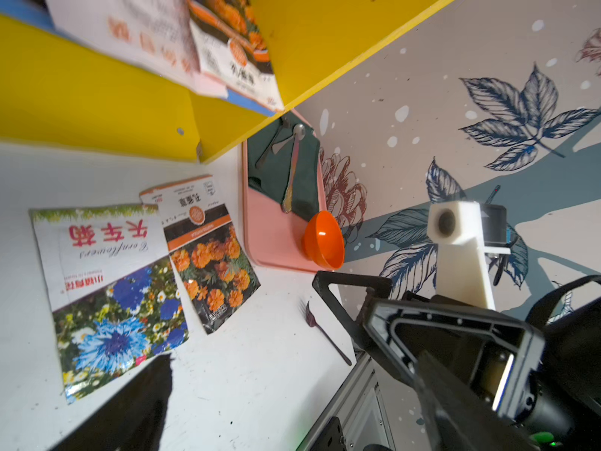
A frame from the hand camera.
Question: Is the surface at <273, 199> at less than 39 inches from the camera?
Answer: yes

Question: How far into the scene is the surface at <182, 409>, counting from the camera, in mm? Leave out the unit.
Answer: 263

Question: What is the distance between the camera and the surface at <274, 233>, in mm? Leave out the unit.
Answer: 454

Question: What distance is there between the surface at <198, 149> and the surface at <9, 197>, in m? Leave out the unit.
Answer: 0.195

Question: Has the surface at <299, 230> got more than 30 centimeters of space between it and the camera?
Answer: yes

